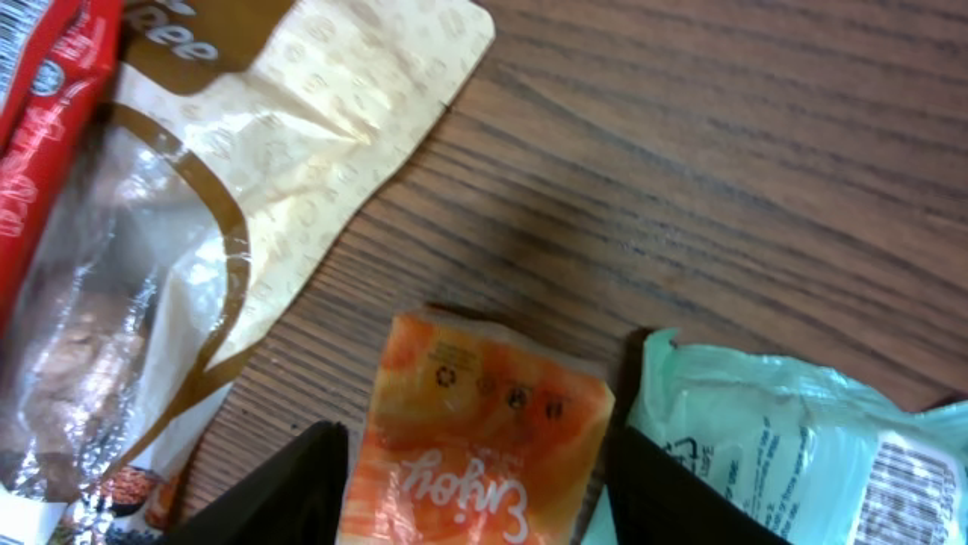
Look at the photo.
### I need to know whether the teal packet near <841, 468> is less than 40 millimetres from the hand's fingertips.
Nope

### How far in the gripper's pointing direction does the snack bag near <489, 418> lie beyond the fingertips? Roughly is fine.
1 centimetre in the pointing direction.

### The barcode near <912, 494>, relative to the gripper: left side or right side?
Hmm, right.

